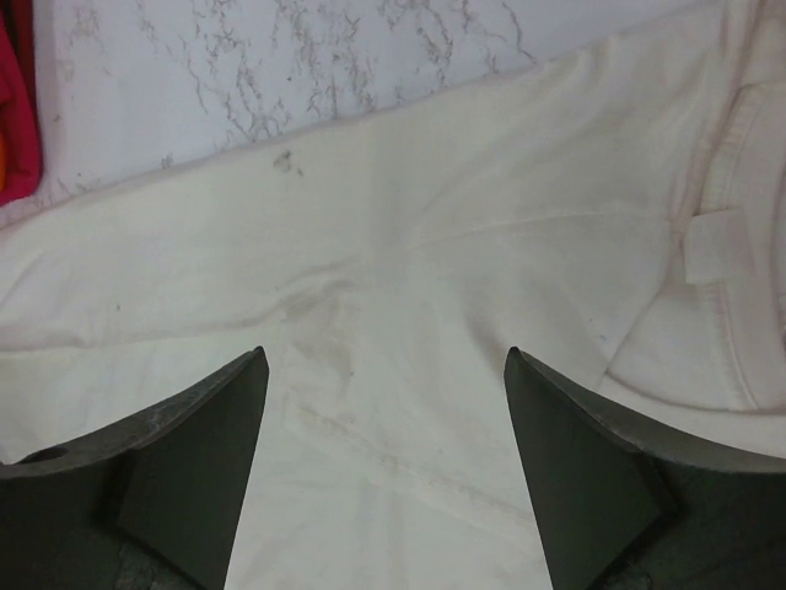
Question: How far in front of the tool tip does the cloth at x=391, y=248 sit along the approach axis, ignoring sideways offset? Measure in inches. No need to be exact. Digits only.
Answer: 5

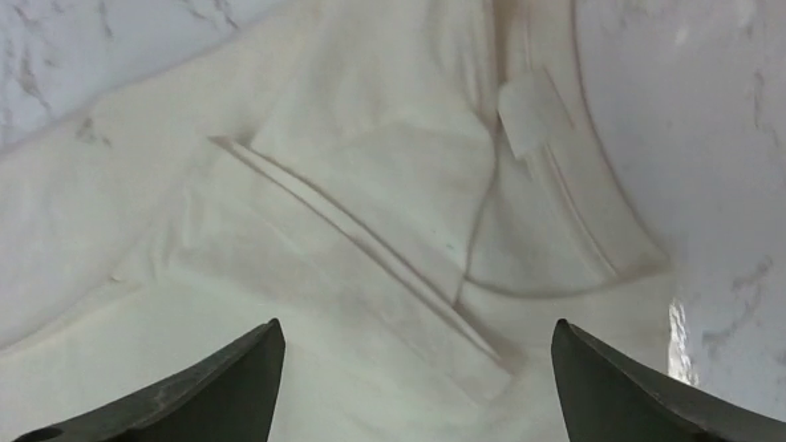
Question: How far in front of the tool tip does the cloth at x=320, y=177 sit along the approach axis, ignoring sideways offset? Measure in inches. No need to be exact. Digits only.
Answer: 5

